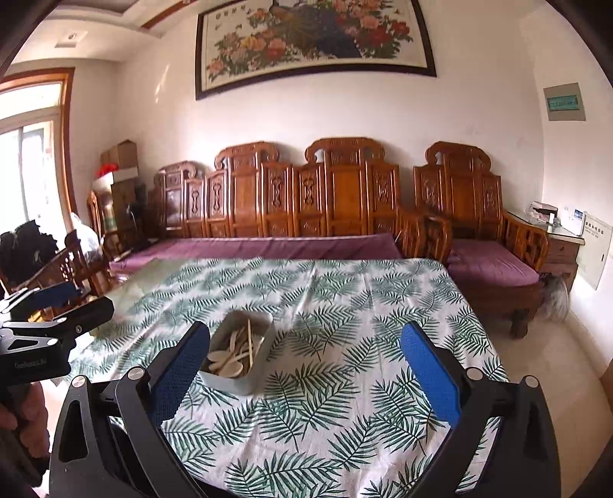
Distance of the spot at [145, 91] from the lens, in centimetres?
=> Roughly 146.7cm.
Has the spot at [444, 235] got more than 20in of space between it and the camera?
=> yes
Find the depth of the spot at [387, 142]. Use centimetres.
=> It's 135.1cm away.
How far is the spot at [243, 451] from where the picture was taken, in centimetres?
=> It's 27.5cm away.
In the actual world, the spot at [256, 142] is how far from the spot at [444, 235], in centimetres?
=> 133.3cm
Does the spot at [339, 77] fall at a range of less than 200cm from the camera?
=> yes
